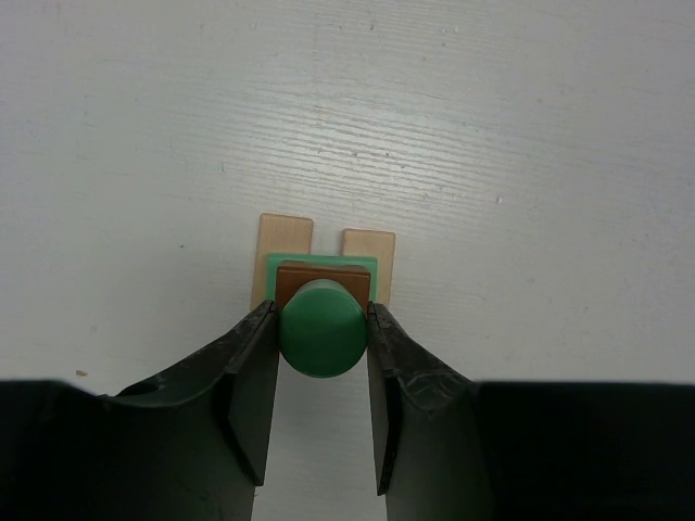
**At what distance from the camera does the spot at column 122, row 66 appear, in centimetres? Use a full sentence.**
From the viewpoint of this photo, the spot at column 122, row 66 is 24.3 centimeters away.

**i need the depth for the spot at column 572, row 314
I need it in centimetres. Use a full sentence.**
The range from the camera to the spot at column 572, row 314 is 26.8 centimeters.

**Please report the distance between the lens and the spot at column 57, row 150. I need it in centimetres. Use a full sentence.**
The estimated depth of the spot at column 57, row 150 from the camera is 24.6 centimeters.

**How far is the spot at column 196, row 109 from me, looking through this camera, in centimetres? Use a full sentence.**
The depth of the spot at column 196, row 109 is 24.7 centimeters.

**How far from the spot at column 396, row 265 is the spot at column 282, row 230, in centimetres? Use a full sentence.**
The real-world distance between the spot at column 282, row 230 and the spot at column 396, row 265 is approximately 7.2 centimeters.

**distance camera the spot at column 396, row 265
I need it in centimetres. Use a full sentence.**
The range from the camera to the spot at column 396, row 265 is 26.1 centimeters.

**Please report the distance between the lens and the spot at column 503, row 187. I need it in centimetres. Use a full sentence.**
Relative to the camera, the spot at column 503, row 187 sits at a depth of 25.8 centimeters.

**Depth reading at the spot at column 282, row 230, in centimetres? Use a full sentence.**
In camera coordinates, the spot at column 282, row 230 has a depth of 24.3 centimeters.

